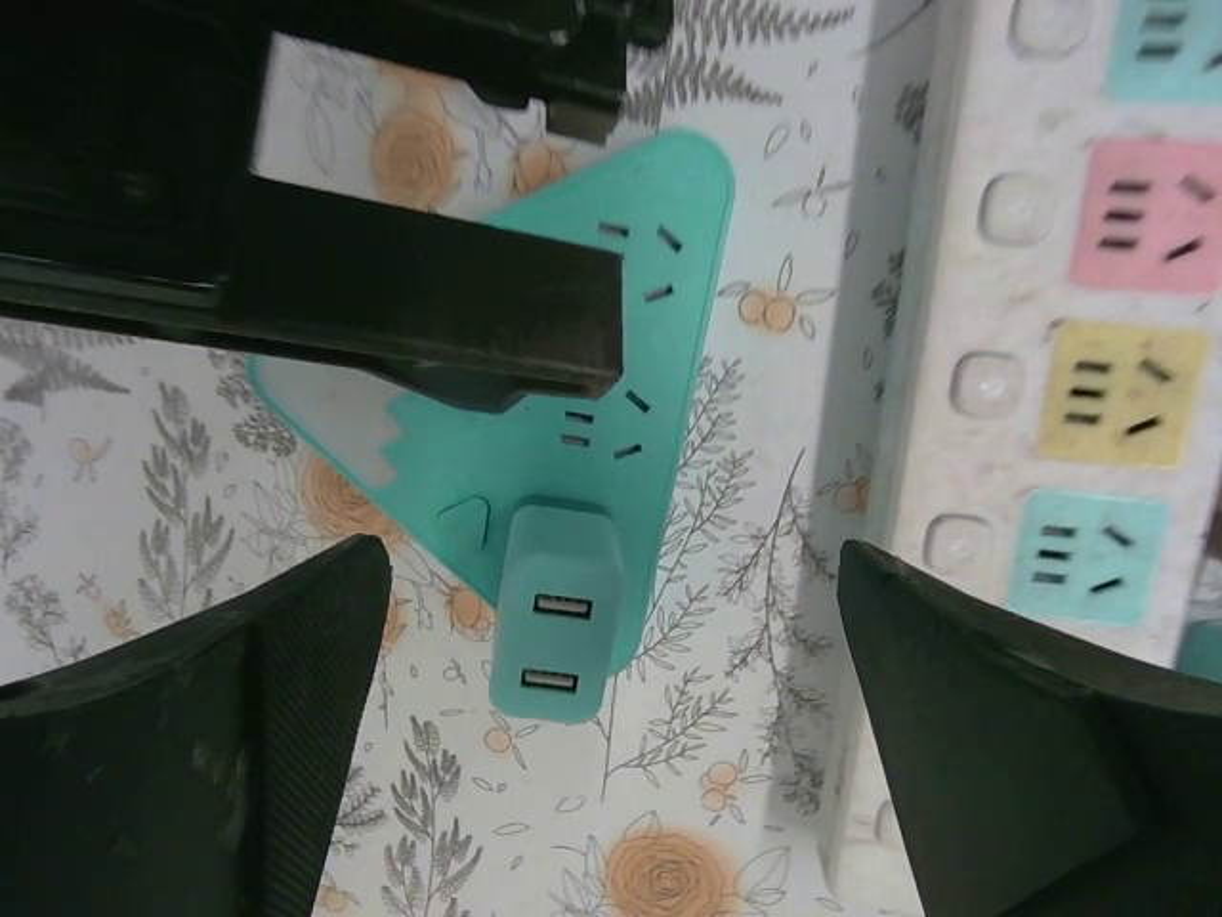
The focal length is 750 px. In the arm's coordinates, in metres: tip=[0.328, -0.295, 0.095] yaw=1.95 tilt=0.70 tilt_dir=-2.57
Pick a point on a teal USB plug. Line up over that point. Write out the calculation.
Teal USB plug: pixel (556, 616)
Where the gripper would land: (644, 492)
Offset right in the image ≈ -0.013 m
Offset up in the image ≈ -0.016 m
Image right, in the arm's axes = (cos(yaw), sin(yaw)) = (cos(1.95), sin(1.95)) = (-0.370, 0.929)
Image up, in the arm's axes = (-sin(yaw), cos(yaw)) = (-0.929, -0.370)
Move = offset right · image right + offset up · image up = -0.013 · (-0.370, 0.929) + (-0.016) · (-0.929, -0.370) = (0.020, -0.006) m
New position = tip + move = (0.328, -0.295) + (0.020, -0.006) = (0.348, -0.301) m
Length of the move = √(0.020² + (-0.006)²) = 0.021 m
Lined up already (within 0.02 m)? 0.021 ≥ 0.02, so no
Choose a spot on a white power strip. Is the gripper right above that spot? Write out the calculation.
White power strip: pixel (993, 287)
Where the gripper would land: (644, 492)
Offset right in the image ≈ 0.085 m
Offset up in the image ≈ 0.053 m
Image right, in the arm's axes = (cos(yaw), sin(yaw)) = (cos(1.95), sin(1.95)) = (-0.370, 0.929)
Image up, in the arm's axes = (-sin(yaw), cos(yaw)) = (-0.929, -0.370)
Move = offset right · image right + offset up · image up = 0.085 · (-0.370, 0.929) + 0.053 · (-0.929, -0.370) = (-0.081, 0.059) m
New position = tip + move = (0.328, -0.295) + (-0.081, 0.059) = (0.247, -0.236) m
Length of the move = √((-0.081)² + 0.059²) = 0.100 m
Lined up (within 0.02 m)? 0.100 ≥ 0.02, so no
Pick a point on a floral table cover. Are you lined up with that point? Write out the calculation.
Floral table cover: pixel (736, 746)
Where the gripper would land: (644, 492)
Offset right in the image ≈ 0.027 m
Offset up in the image ≈ -0.092 m
Image right, in the arm's axes = (cos(yaw), sin(yaw)) = (cos(1.95), sin(1.95)) = (-0.370, 0.929)
Image up, in the arm's axes = (-sin(yaw), cos(yaw)) = (-0.929, -0.370)
Move = offset right · image right + offset up · image up = 0.027 · (-0.370, 0.929) + (-0.092) · (-0.929, -0.370) = (0.075, 0.059) m
New position = tip + move = (0.328, -0.295) + (0.075, 0.059) = (0.403, -0.236) m
Length of the move = √(0.075² + 0.059²) = 0.095 m
Lined up (within 0.02 m)? 0.095 ≥ 0.02, so no
